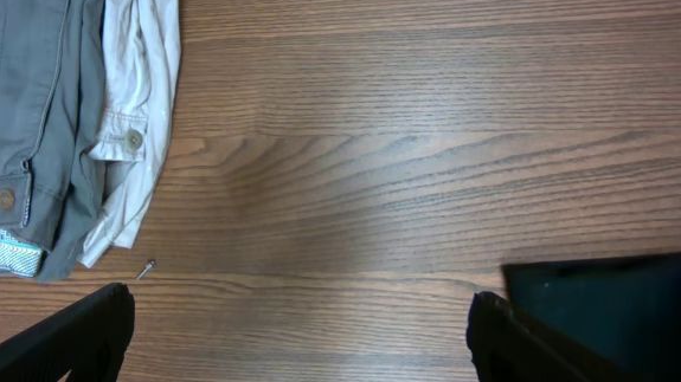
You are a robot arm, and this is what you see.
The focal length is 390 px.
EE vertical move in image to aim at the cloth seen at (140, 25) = up
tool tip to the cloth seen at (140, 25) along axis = 25.9 cm
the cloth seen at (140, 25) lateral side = left
